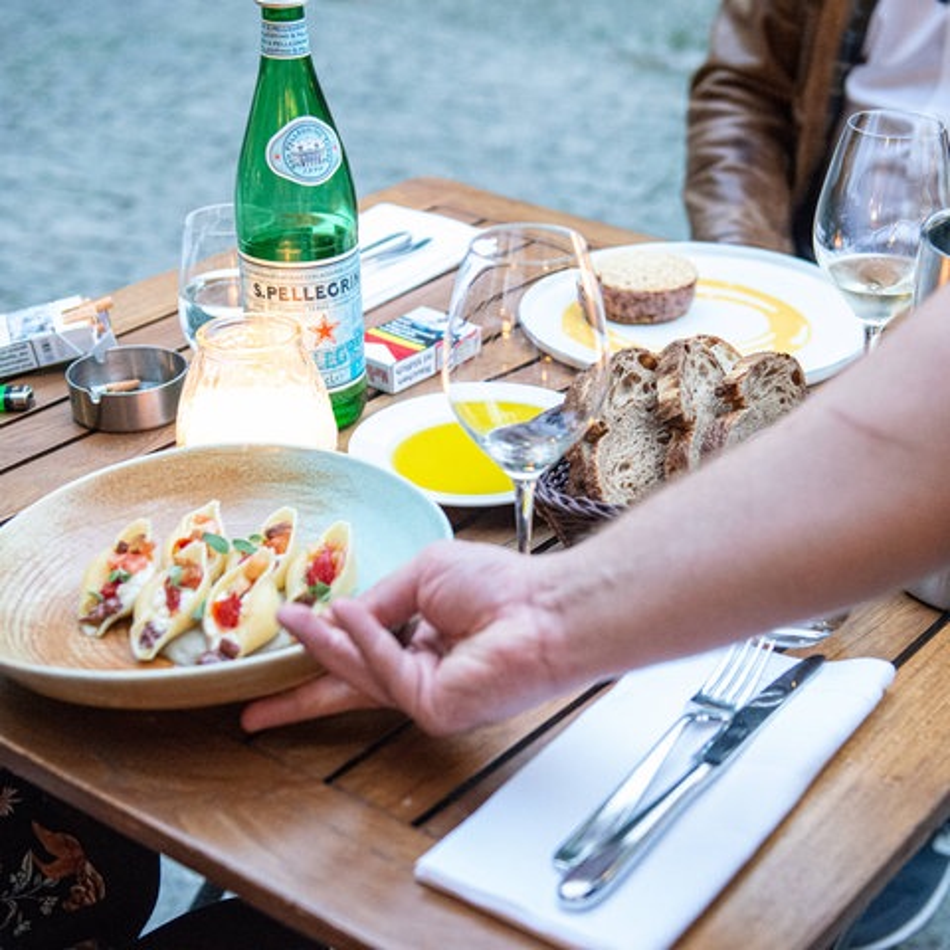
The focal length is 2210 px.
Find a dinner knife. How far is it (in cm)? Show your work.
Location: (675, 796)
Edge pixels: (565, 907), (820, 656)
Size in the image = √((820 − 565)² + (907 − 656)²) = 358 px
Actual size ≈ 16.8 cm
Depth = focal length × actual size / size in the image = 2210 × 16.8 / 358 = 103.7 cm
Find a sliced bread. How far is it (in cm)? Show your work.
Location: (620, 432)
Edge pixels: (610, 503), (636, 347)
Size in the image = √((636 − 610)² + (503 − 347)²) = 158 px
Actual size ≈ 9.1 cm
Depth = focal length × actual size / size in the image = 2210 × 9.1 / 158 = 127.3 cm
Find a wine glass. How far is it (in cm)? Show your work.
Location: (513, 355)
Edge pixels: (521, 549), (525, 224)
Size in the image = √((525 − 521)² + (549 − 224)²) = 325 px
Actual size ≈ 17.2 cm
Depth = focal length × actual size / size in the image = 2210 × 17.2 / 325 = 117.0 cm
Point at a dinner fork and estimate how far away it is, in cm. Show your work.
Location: (648, 768)
Edge pixels: (557, 867), (768, 638)
Size in the image = √((768 − 557)² + (867 − 638)²) = 311 px
Actual size ≈ 15.8 cm
Depth = focal length × actual size / size in the image = 2210 × 15.8 / 311 = 112.3 cm
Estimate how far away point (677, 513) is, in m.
1.035
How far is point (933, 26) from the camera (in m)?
1.892
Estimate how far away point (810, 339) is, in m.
1.509
